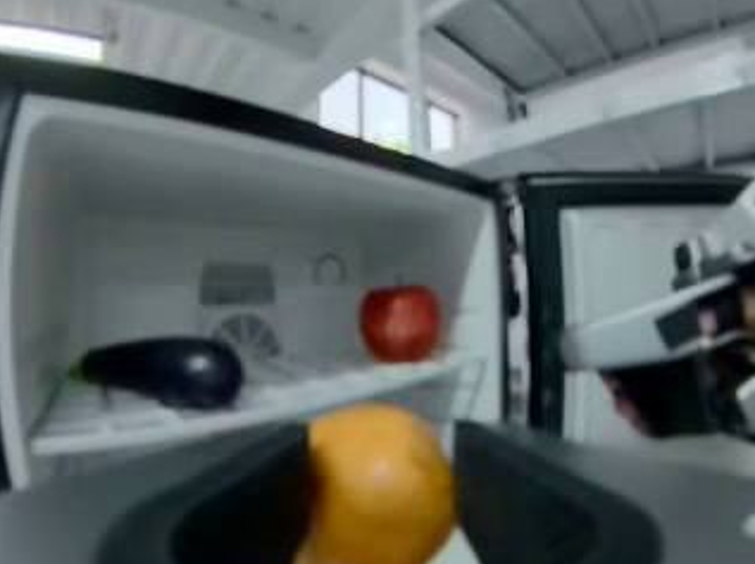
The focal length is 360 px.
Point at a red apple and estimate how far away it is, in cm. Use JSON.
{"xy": [403, 317], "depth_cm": 30.1}
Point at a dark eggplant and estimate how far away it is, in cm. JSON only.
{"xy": [186, 372], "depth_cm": 17.4}
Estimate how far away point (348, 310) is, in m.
0.477
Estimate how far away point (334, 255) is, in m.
0.470
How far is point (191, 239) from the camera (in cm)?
35.1
